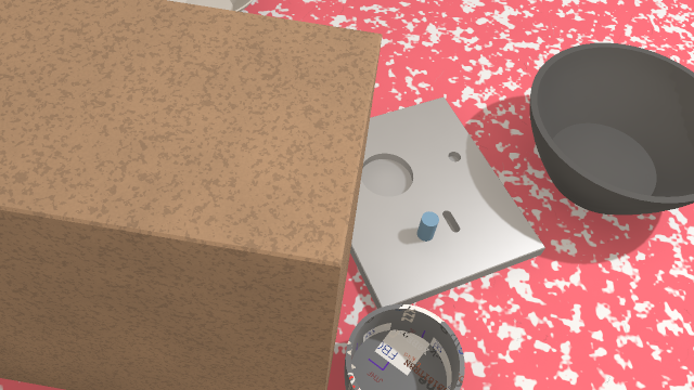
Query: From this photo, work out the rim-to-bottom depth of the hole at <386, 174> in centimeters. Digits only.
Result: 0.6
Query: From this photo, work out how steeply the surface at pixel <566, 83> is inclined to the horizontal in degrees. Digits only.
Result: 65
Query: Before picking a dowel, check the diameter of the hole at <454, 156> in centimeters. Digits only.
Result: 0.8
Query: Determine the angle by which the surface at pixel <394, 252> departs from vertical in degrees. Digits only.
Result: 90
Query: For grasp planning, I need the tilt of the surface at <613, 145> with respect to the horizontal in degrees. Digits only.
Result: 0
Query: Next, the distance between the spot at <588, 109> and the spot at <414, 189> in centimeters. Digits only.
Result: 14.0
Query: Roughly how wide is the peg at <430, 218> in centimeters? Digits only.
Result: 1.0
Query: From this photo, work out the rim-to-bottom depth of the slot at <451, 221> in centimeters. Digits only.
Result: 0.8
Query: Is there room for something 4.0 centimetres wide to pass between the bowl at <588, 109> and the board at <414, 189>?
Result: No.
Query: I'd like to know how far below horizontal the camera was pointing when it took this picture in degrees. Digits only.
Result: 56
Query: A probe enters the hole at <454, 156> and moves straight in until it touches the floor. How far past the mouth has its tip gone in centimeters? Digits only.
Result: 0.5
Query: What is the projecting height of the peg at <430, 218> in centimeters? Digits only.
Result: 1.7
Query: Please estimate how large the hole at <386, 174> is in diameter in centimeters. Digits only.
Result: 3.4
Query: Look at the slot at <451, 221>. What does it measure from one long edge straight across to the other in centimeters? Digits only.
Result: 0.6
